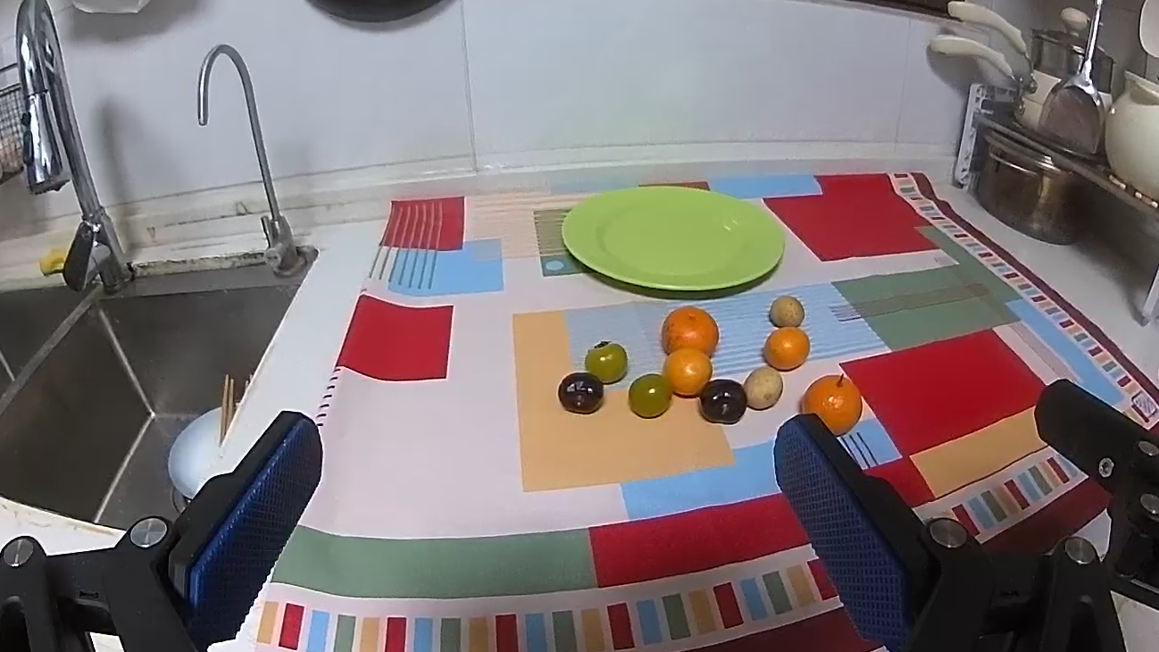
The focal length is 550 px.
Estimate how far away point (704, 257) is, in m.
0.51
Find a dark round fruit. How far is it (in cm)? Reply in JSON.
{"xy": [581, 394], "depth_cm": 34.1}
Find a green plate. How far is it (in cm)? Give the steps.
Position in the image: (646, 237)
Endpoints: (562, 228), (783, 248)
Size in the image = √((783 - 562)² + (248 - 228)²) = 222 px
True size ≈ 21.9 cm
Depth = focal length · true size / size in the image = 550 · 21.9 / 222 = 54.3 cm
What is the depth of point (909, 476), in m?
0.27
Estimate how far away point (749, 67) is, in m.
0.60
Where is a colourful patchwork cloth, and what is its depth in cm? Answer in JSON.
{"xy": [492, 559], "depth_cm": 25.4}
